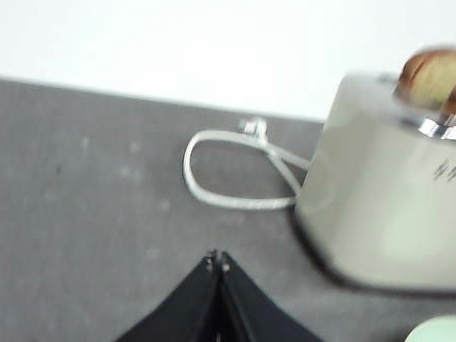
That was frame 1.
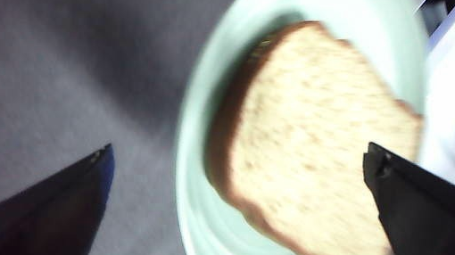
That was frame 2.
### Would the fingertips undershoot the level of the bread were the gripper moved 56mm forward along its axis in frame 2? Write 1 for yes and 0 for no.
1

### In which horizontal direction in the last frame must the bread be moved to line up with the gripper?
left

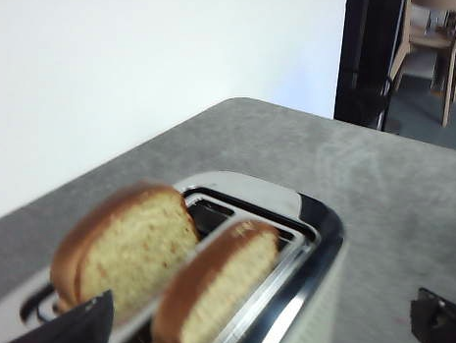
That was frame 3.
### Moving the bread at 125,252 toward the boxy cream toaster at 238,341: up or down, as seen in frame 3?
down

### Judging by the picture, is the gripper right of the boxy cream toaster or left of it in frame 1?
left

